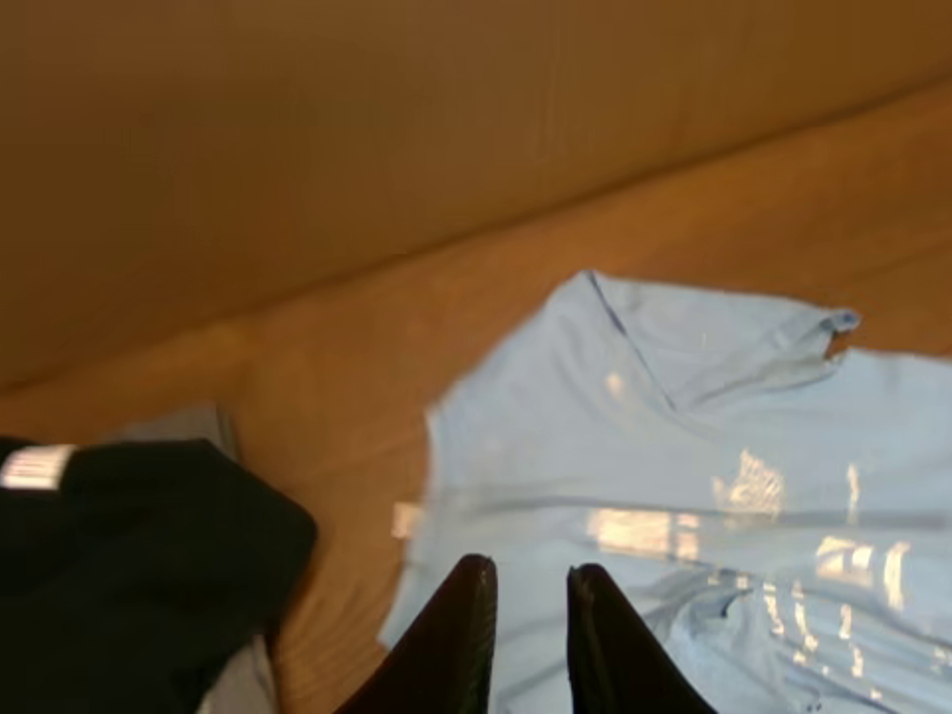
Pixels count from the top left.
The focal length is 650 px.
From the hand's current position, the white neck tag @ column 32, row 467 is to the left.
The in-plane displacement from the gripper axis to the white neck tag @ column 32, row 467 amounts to 30cm left and 15cm down.
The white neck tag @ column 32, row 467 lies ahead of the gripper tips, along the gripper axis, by 24cm.
